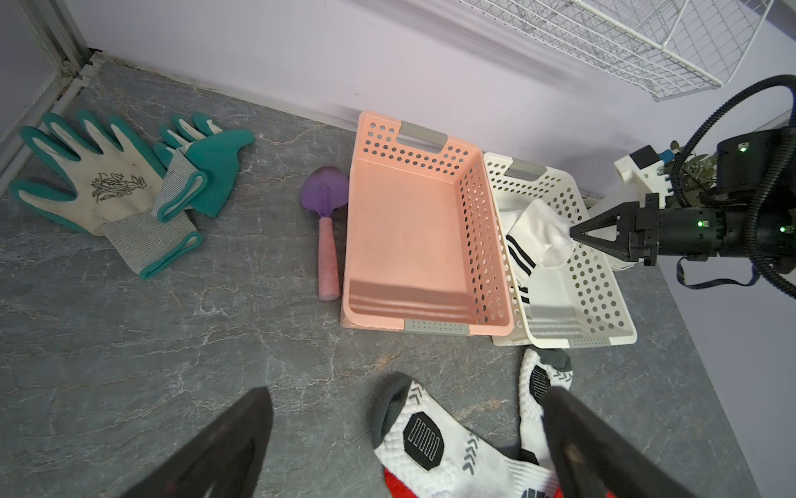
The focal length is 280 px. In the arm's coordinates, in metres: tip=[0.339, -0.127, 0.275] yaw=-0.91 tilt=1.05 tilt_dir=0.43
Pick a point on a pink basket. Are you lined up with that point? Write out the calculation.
Pink basket: at (427, 277)
Spot straight below the gripper: (315, 416)
Gap right in the picture ≈ 0.138 m
Gap up in the picture ≈ 0.170 m
Picture right, in the arm's axes = (cos(yaw), sin(yaw)) = (cos(-0.91), sin(-0.91)) = (0.614, -0.790)
Picture up, in the arm's axes = (-sin(yaw), cos(yaw)) = (0.790, 0.614)
Move = gap right * picture right + gap up * picture up = 0.138 * (0.614, -0.790) + 0.170 * (0.790, 0.614) = (0.219, -0.005) m
Goal = tip + move = (0.339, -0.127) + (0.219, -0.005) = (0.558, -0.132) m
Length of the move = sqrt(0.219^2 + (-0.005)^2) = 0.219 m
Lined up (within 0.02 m)? 0.219 >= 0.02, so no
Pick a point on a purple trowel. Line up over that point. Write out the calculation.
Purple trowel: at (324, 191)
Spot straight below the gripper: (315, 416)
Gap right in the picture ≈ -0.028 m, ignoring height (the point only appears right of the landing spot because of the viewpoint)
Gap up in the picture ≈ 0.262 m
Picture right, in the arm's axes = (cos(yaw), sin(yaw)) = (cos(-0.91), sin(-0.91)) = (0.614, -0.790)
Picture up, in the arm's axes = (-sin(yaw), cos(yaw)) = (0.790, 0.614)
Move = gap right * picture right + gap up * picture up = -0.028 * (0.614, -0.790) + 0.262 * (0.790, 0.614) = (0.190, 0.183) m
Goal = tip + move = (0.339, -0.127) + (0.190, 0.183) = (0.529, 0.056) m
Length of the move = sqrt(0.190^2 + 0.183^2) = 0.264 m
Lined up before the move (within 0.02 m)? 0.264 >= 0.02, so no
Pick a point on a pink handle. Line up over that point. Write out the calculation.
Pink handle: at (327, 253)
Spot straight below the gripper: (315, 416)
Gap right in the picture ≈ -0.013 m, ignoring height (the point only appears right of the landing spot because of the viewpoint)
Gap up in the picture ≈ 0.171 m
Picture right, in the arm's axes = (cos(yaw), sin(yaw)) = (cos(-0.91), sin(-0.91)) = (0.614, -0.790)
Picture up, in the arm's axes = (-sin(yaw), cos(yaw)) = (0.790, 0.614)
Move = gap right * picture right + gap up * picture up = -0.013 * (0.614, -0.790) + 0.171 * (0.790, 0.614) = (0.127, 0.115) m
Goal = tip + move = (0.339, -0.127) + (0.127, 0.115) = (0.466, -0.012) m
Length of the move = sqrt(0.127^2 + 0.115^2) = 0.171 m
Lined up before the move (within 0.02 m)? 0.171 >= 0.02, so no
